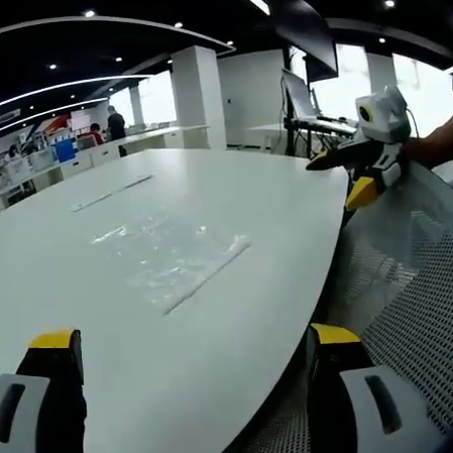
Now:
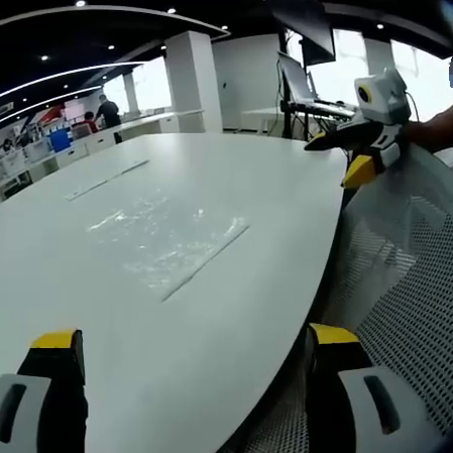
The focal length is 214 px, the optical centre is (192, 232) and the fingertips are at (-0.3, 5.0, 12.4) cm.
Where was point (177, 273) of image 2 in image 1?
[179, 288]
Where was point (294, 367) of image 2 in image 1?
[293, 380]
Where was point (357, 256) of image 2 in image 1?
[357, 273]
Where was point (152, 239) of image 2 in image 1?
[155, 254]
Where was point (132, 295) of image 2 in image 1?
[134, 308]
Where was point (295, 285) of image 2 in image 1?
[293, 302]
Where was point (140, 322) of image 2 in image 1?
[141, 334]
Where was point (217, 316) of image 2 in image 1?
[217, 331]
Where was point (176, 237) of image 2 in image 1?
[178, 253]
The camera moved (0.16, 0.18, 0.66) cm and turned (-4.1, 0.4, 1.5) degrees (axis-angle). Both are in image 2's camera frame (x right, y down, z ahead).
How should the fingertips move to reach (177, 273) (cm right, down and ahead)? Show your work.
Match in image 1: (179, 288)
Lens distortion: small
With the camera's turn undone = (179, 288) rotated by (4.1, -0.4, -1.5) degrees = (179, 272)
Shift in x = 179 - 177 = 2 px, too small to triangulate
Depth by eye ≈ 25.2 cm
Right of the camera = (x - centre x) × depth / focal length = (177 - 192) × 25.2 / 214 = -1.8 cm
Down from the camera = (y - centre y) × depth / focal length = (273 - 232) × 25.2 / 214 = 4.8 cm
From the fingertips = (right, down, depth) - fingertips = (-1.8, 4.8, 25.2) - (-0.3, 5.0, 12.4) = (-1.5, -0.2, 12.8) cm
Would closing now pinch that exact spot? no
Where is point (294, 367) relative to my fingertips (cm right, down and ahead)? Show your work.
Match in image 1: (293, 380)
Lens distortion: too large to triangulate
Depth by eye ≈ 14.6 cm
Right of the camera ≈ 9.0 cm
Down from the camera ≈ 12.0 cm
From the fingertips = (right, down, depth) - fingertips = (9.0, 12.0, 14.6) - (-0.3, 5.0, 12.4) = (9.3, 7.0, 2.2) cm
Would closing now pinch that exact spot? no
